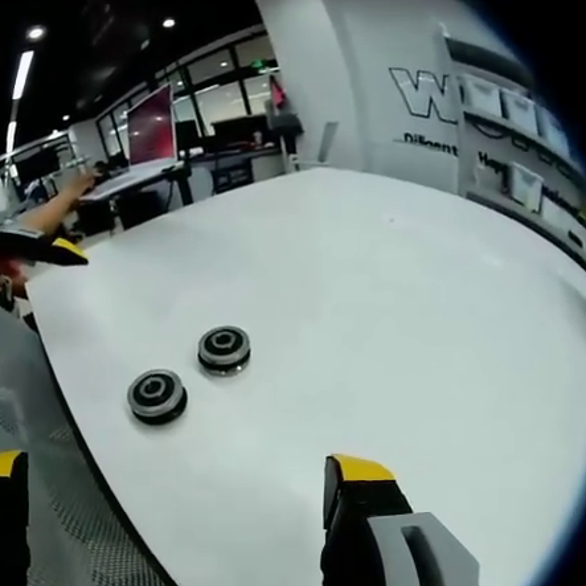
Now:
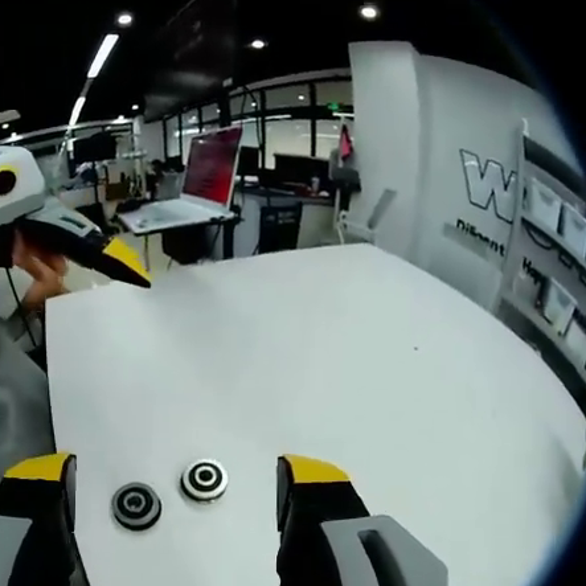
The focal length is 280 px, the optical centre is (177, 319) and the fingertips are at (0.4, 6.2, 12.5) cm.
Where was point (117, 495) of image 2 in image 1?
[132, 388]
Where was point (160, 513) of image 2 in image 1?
[185, 396]
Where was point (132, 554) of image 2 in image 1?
[160, 455]
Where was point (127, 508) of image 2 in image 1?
[146, 396]
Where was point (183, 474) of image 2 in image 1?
[199, 347]
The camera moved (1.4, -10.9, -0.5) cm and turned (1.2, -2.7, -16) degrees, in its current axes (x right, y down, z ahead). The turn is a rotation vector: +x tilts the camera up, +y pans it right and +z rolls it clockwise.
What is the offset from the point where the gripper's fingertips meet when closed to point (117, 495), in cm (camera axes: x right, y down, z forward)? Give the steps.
In image 1: (132, 388)
Lens distortion: too large to triangulate
Estimated depth ≈ 21.1 cm
Right of the camera ≈ -5.4 cm
Down from the camera ≈ 15.8 cm
From the fingertips = (right, down, depth) - fingertips = (-5.4, 15.8, 21.1) - (0.4, 6.2, 12.5) = (-5.8, 9.6, 8.6) cm
Between the fingers? no
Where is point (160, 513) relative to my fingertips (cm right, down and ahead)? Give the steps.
In image 1: (185, 396)
Lens distortion: too large to triangulate
Estimated depth ≈ 20.6 cm
Right of the camera ≈ -1.5 cm
Down from the camera ≈ 17.4 cm
From the fingertips = (right, down, depth) - fingertips = (-1.5, 17.4, 20.6) - (0.4, 6.2, 12.5) = (-1.9, 11.2, 8.1) cm
Between the fingers? no
